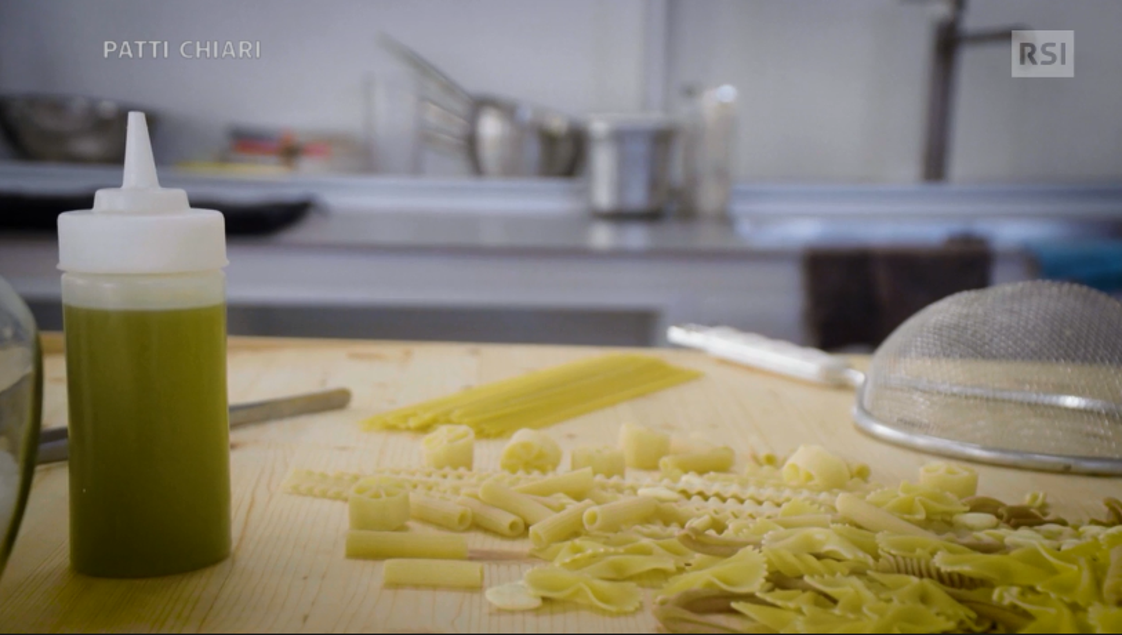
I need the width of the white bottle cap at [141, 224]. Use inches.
2.4 in

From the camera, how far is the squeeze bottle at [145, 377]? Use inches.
22.3 in

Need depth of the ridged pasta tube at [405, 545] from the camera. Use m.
0.603 m

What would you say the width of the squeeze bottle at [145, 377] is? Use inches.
2.3 in

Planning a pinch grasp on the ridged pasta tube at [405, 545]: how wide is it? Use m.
0.009 m

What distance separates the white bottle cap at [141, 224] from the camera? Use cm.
54.9 cm

